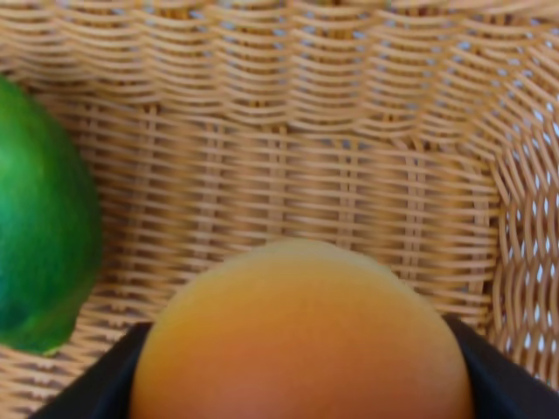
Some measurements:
distance from camera to the point at (81, 220)? Reply in plain English.
Answer: Approximately 157 millimetres.
Could you estimate how far the tan basket near (349, 175) is from the camera? Reply in plain English. Not visible? Then just say "missing".
Answer: 195 millimetres, roughly.
Give a pixel on the green fruit, and its distance along the optical axis in mm. Not visible? Then just say "missing".
Answer: (40, 236), 145 millimetres
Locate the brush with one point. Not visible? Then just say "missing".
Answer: missing
